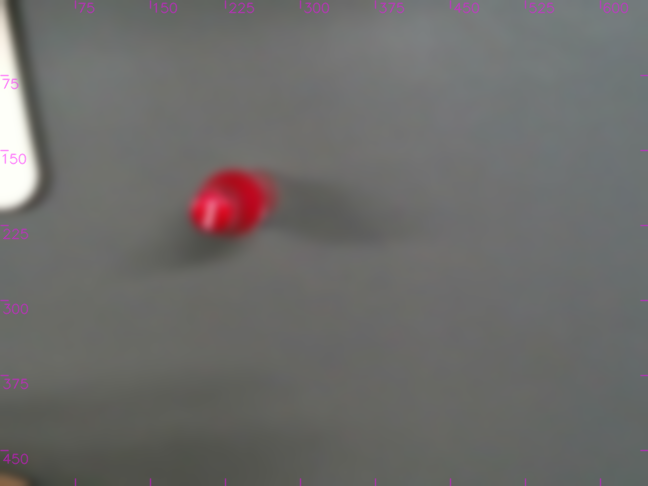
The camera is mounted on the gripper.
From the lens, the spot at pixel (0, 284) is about 61.2 cm away.
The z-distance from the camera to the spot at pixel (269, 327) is 61.5 cm.
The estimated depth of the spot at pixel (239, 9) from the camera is 57.4 cm.
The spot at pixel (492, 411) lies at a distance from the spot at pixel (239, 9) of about 45.1 cm.
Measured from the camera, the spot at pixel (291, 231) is 60.2 cm away.
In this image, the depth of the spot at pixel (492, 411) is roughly 63.0 cm.
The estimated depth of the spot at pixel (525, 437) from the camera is 63.4 cm.
